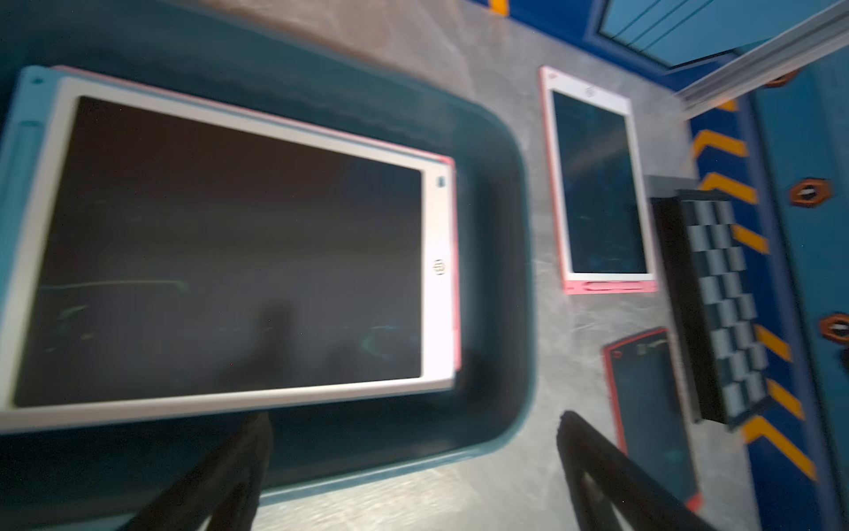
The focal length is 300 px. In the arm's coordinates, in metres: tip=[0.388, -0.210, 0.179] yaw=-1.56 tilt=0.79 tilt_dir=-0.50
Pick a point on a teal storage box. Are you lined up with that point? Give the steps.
Teal storage box: pixel (84, 472)
Where the gripper would land if lowered straight down: (333, 371)
Offset right in the image ≈ -0.130 m
Offset up in the image ≈ -0.045 m
Image right, in the arm's axes = (cos(yaw), sin(yaw)) = (cos(-1.56), sin(-1.56)) = (0.011, -1.000)
Image up, in the arm's axes = (-sin(yaw), cos(yaw)) = (1.000, 0.011)
Move = offset right * image right + offset up * image up = -0.130 * (0.011, -1.000) + (-0.045) * (1.000, 0.011) = (-0.046, 0.130) m
Target = tip + move = (0.388, -0.210) + (-0.046, 0.130) = (0.342, -0.080) m
Length of the move = sqrt((-0.046)^2 + 0.130^2) = 0.138 m
Lined up (within 0.02 m)? 0.138 >= 0.02, so no
